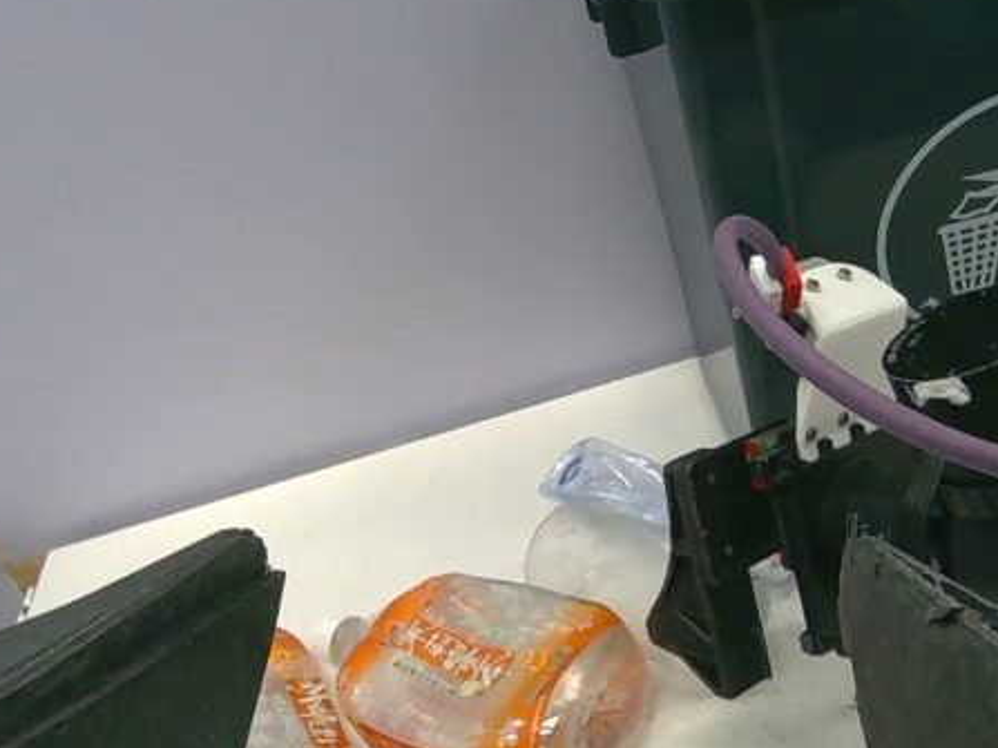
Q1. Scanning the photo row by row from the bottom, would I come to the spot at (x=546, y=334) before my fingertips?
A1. No.

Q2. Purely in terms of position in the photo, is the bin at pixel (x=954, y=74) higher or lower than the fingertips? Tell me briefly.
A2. The bin at pixel (x=954, y=74) is higher in the photo.

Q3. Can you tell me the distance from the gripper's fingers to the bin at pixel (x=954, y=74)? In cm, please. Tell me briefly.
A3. I estimate 35.6 centimetres.

